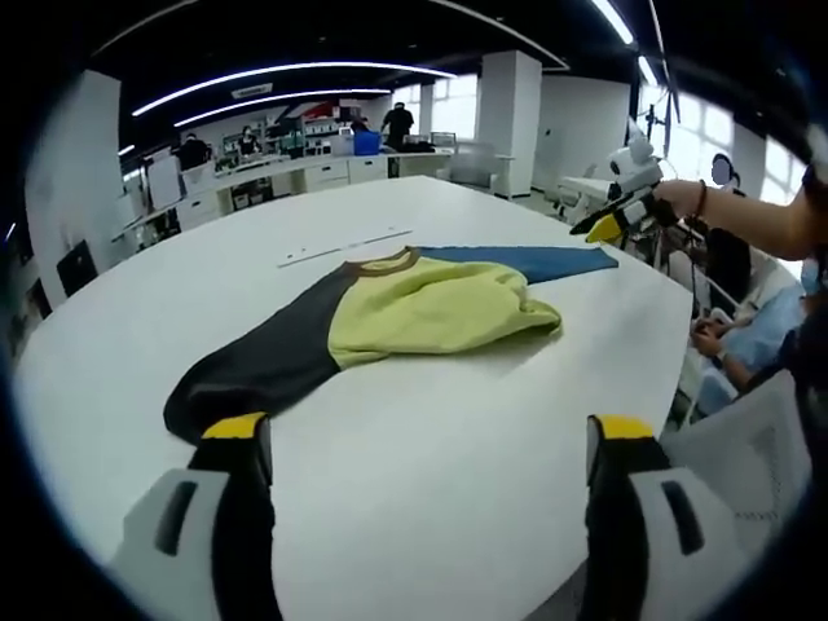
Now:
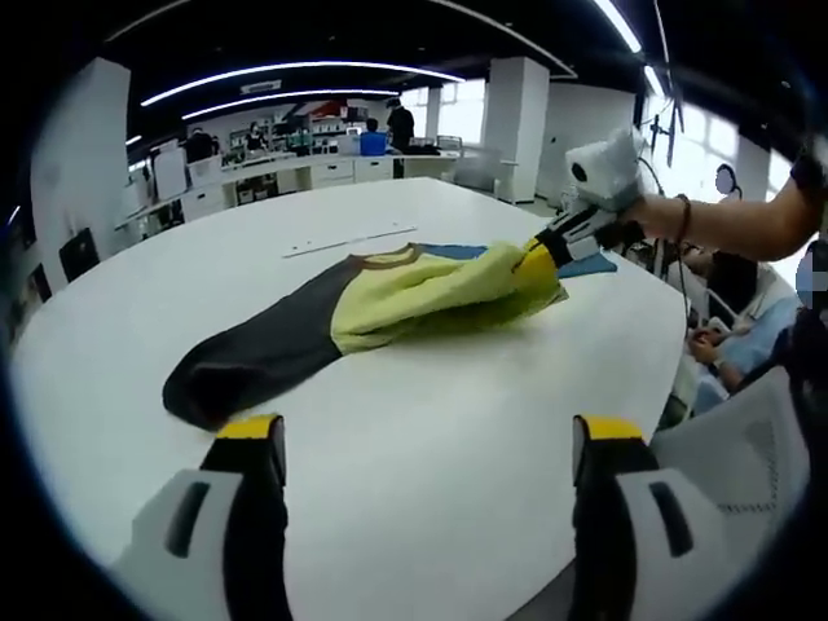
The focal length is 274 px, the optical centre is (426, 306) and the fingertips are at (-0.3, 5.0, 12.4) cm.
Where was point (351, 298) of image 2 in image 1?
[347, 308]
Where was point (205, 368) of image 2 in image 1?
[203, 391]
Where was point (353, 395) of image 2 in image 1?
[353, 411]
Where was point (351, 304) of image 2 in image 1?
[348, 315]
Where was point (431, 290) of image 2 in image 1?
[429, 297]
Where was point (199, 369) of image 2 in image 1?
[198, 392]
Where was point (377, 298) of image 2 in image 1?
[374, 307]
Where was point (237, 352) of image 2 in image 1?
[235, 371]
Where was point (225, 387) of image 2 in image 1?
[224, 409]
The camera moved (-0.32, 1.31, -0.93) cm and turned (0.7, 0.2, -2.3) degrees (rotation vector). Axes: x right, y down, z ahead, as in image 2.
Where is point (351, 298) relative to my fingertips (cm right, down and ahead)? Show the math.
Match in image 1: (347, 308)
Lens distortion: small
With the camera's turn undone = (347, 308) rotated by (-0.7, -0.2, 2.3) degrees = (346, 308)
Parallax in y = 308 - 298 = 10 px
Pixels from centre = 308 - 306 = 2 px
Depth = (focal length · move down - pixels from centre · move ahead) / parallax = (274 · 1.31 - 2 · (-0.93)) / 10 = (358.94 - (-1.86)) / 10 = 360.8 / 10 = 36.1 cm
Right of the camera ≈ -10.2 cm
Down from the camera ≈ -1.1 cm
From the fingertips = (right, down, depth) - fingertips = (-10.2, -1.1, 36.1) - (-0.3, 5.0, 12.4) = (-9.9, -6.1, 23.7) cm
Would the fingertips close on that exact spot? no
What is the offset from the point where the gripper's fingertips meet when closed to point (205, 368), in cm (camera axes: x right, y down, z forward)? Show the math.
Match in image 1: (203, 391)
Lens distortion: too large to triangulate
Depth ≈ 18.3 cm
Right of the camera ≈ -20.2 cm
Down from the camera ≈ 5.6 cm
From the fingertips = (right, down, depth) - fingertips = (-20.2, 5.6, 18.3) - (-0.3, 5.0, 12.4) = (-19.9, 0.6, 5.9) cm
Would the fingertips close on that exact spot? no
